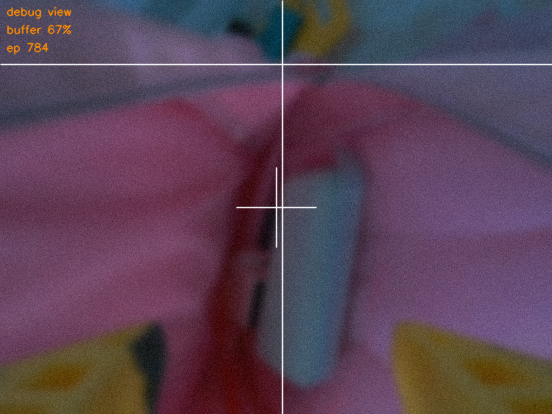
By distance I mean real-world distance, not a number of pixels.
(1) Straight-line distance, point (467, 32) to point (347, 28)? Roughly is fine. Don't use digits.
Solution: Thirteen centimetres.
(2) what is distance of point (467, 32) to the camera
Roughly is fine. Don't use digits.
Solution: Twenty-eight centimetres.
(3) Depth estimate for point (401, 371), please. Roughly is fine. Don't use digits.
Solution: Nine centimetres.
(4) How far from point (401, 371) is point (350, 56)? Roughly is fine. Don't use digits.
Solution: Thirty-six centimetres.
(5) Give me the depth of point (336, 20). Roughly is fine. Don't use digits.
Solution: Thirty-eight centimetres.
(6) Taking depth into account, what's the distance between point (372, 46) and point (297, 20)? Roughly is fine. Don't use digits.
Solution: Twelve centimetres.
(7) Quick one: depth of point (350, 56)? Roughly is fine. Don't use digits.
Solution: Thirty-seven centimetres.
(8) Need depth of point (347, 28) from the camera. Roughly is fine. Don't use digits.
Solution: Thirty-seven centimetres.
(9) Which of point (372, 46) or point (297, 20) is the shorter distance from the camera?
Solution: Point (372, 46).
